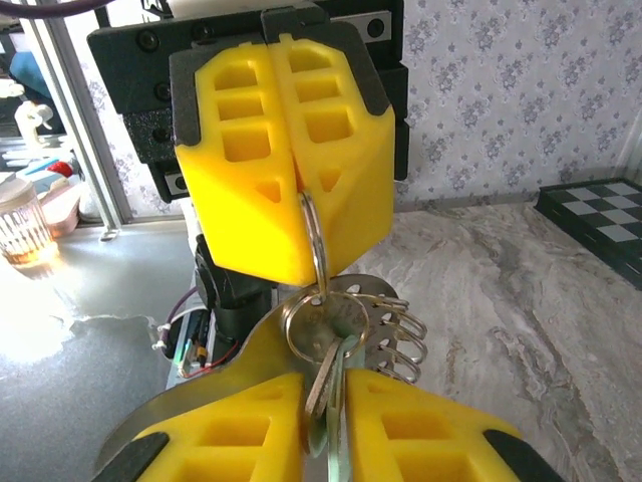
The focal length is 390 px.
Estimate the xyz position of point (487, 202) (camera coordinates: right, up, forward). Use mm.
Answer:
(343, 81, 814)

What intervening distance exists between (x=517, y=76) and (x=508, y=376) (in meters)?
0.516

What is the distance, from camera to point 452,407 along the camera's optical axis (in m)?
0.072

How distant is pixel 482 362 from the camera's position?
1.491 ft

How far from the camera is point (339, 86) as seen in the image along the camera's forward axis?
9.6 cm

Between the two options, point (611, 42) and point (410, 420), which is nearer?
point (410, 420)

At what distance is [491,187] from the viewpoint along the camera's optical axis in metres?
0.800

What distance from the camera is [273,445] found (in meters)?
0.061

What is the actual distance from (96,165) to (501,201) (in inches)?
30.27

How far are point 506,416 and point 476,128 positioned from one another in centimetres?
51.6

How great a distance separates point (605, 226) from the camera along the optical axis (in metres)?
0.608

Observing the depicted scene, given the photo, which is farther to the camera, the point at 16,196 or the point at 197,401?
the point at 16,196

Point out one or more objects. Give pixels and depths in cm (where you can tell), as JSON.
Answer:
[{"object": "keys", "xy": [323, 329], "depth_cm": 8.8}, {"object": "keyring", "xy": [316, 246]}]

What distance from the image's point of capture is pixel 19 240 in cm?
61.5

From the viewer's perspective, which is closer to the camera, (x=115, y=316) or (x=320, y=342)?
(x=320, y=342)

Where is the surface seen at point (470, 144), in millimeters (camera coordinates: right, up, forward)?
(281, 184, 739)

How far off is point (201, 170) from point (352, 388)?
0.183 ft

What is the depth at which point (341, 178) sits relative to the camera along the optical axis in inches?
3.21
